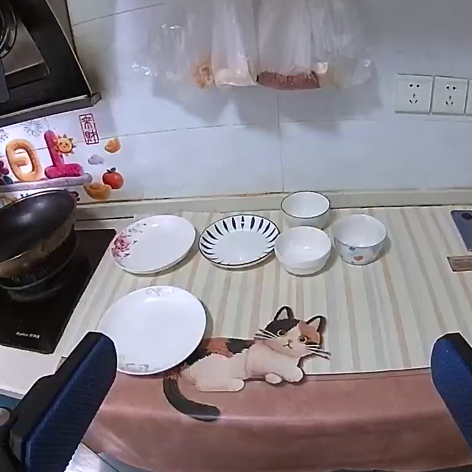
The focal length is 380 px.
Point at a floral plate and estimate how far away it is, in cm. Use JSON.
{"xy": [153, 242], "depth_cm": 86.9}
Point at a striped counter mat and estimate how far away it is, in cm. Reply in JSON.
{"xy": [429, 307], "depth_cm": 65.2}
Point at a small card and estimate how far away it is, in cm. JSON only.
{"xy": [464, 264], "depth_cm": 73.4}
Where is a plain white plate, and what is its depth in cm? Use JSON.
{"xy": [151, 328], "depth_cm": 65.3}
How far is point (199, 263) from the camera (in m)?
0.803
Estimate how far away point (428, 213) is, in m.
0.888
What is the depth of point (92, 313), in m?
0.690
